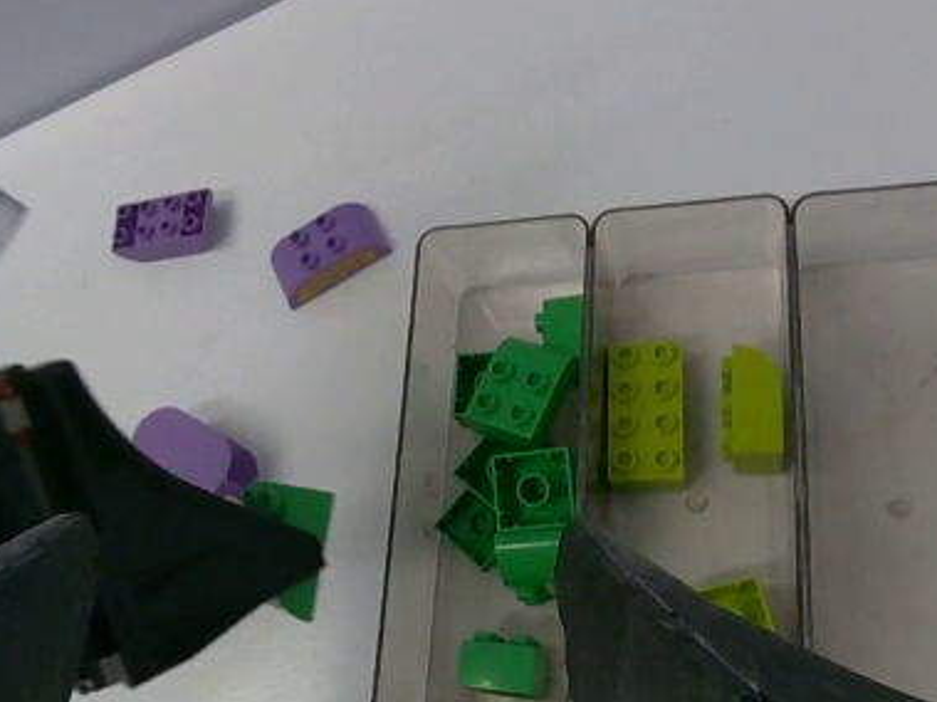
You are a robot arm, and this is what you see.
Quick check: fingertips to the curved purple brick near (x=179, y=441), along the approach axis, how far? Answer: About 23 cm.
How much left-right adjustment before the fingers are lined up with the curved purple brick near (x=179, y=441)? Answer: 9 cm to the left.
